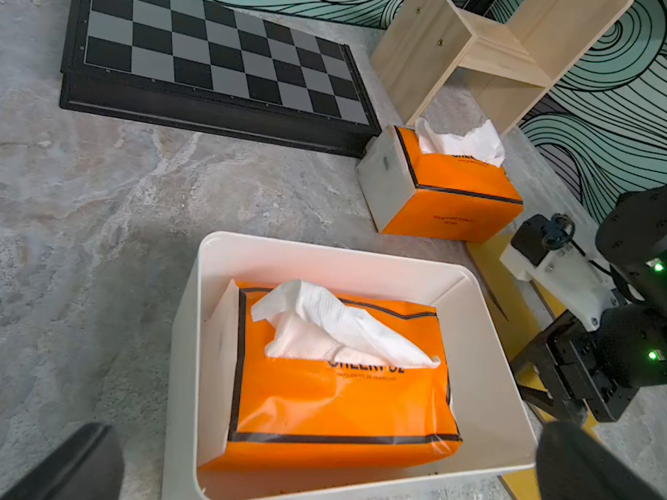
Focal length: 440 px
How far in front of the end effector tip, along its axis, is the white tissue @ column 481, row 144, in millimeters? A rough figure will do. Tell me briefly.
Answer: The white tissue @ column 481, row 144: 377 millimetres.
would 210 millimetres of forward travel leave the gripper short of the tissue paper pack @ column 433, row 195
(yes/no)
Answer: Yes
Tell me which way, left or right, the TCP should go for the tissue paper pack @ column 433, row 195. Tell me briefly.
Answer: right
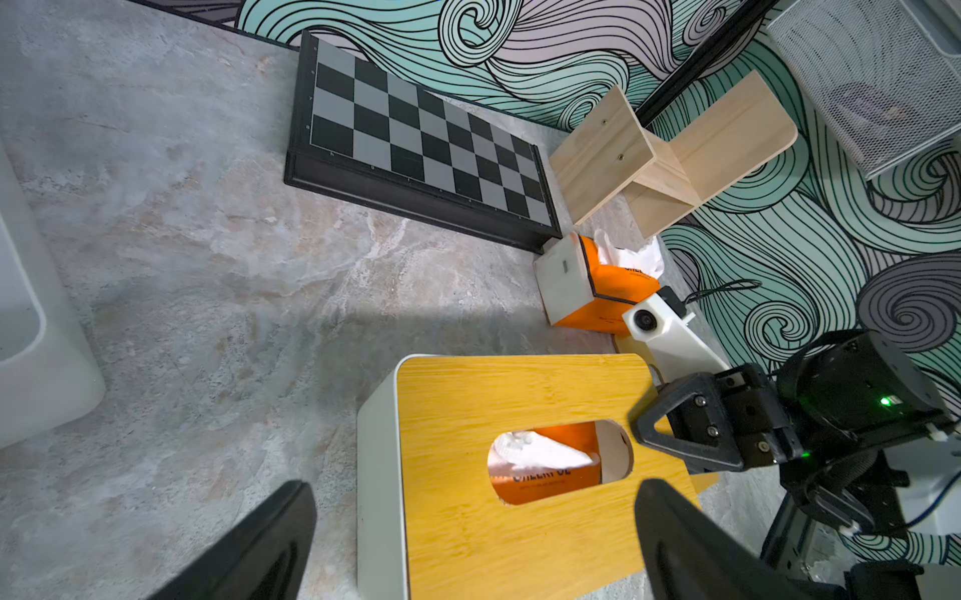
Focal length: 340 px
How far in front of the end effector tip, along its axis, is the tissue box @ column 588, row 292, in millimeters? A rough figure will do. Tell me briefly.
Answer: The tissue box @ column 588, row 292: 269 millimetres.
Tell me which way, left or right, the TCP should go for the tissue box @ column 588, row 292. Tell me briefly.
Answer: right
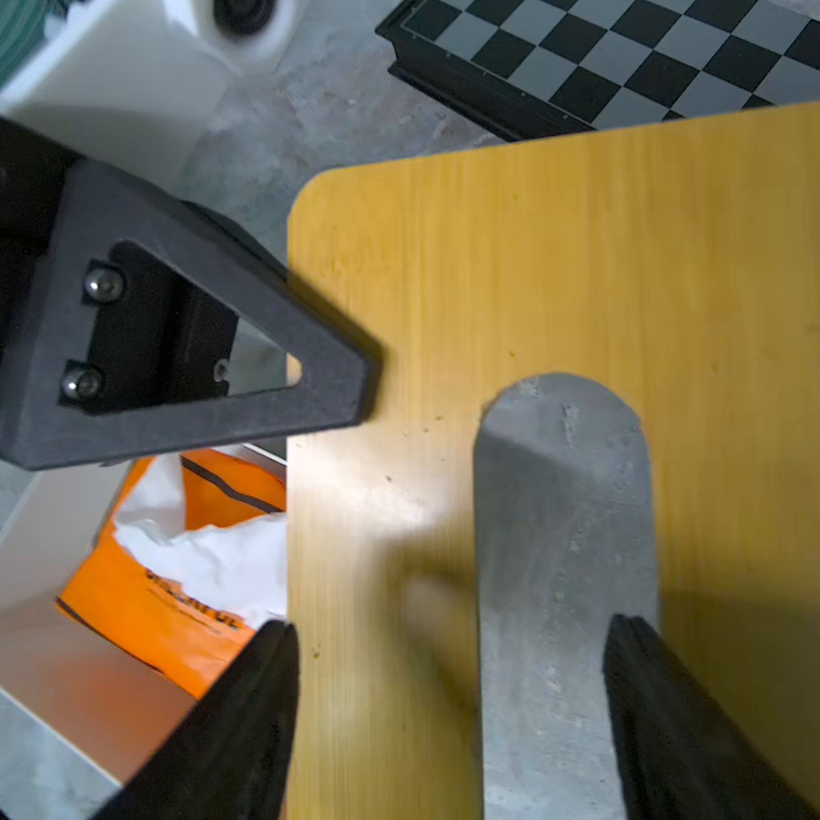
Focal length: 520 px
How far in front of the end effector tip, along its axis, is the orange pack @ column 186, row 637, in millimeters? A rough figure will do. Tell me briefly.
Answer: The orange pack @ column 186, row 637: 87 millimetres.
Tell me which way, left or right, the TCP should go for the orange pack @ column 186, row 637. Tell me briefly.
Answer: left
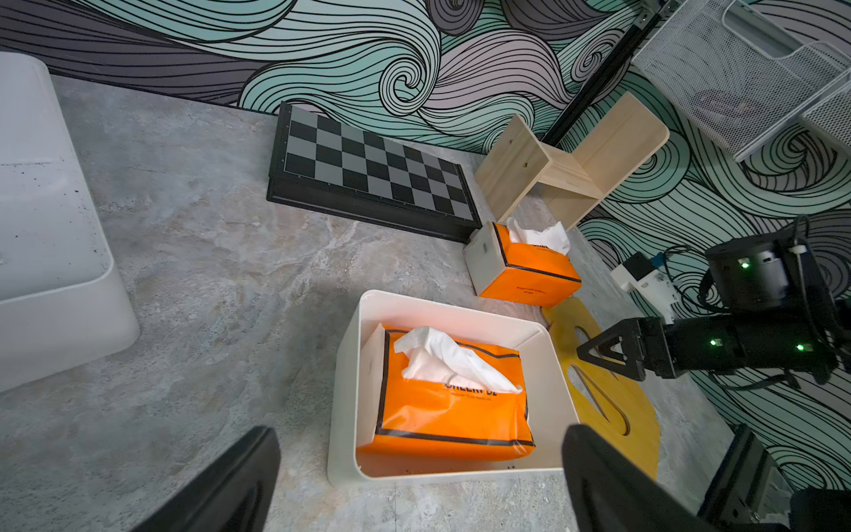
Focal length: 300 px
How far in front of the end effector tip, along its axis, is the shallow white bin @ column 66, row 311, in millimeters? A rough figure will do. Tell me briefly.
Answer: The shallow white bin @ column 66, row 311: 83 millimetres.
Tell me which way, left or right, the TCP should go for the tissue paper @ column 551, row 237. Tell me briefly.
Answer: right
